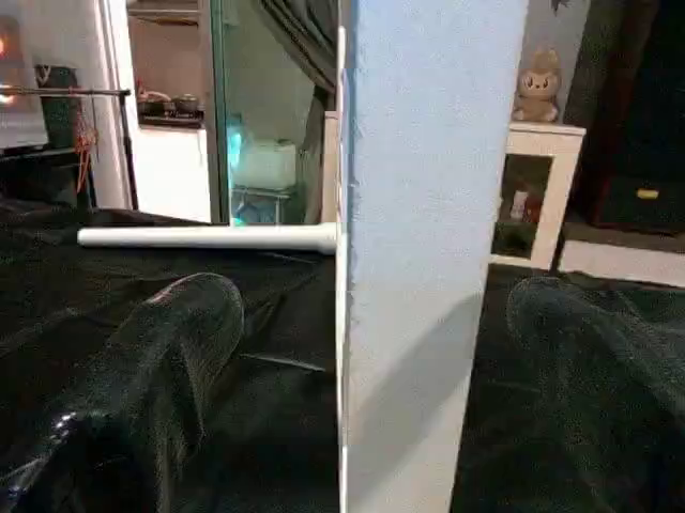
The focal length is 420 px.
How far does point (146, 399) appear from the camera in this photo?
63 millimetres

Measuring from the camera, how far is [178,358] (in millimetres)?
74

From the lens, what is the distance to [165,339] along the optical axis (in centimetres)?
7.3

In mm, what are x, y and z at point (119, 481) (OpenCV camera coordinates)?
(-30, 31, 59)

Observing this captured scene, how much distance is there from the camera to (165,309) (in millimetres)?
80

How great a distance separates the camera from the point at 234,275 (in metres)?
0.505

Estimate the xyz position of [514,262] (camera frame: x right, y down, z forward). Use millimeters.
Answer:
(478, 1, 1138)

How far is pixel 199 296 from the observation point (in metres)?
0.087

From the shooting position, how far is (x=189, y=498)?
0.721 feet

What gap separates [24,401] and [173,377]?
0.289 metres

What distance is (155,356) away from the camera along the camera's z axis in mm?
69

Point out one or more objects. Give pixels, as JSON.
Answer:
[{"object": "upright leg", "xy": [429, 214]}]
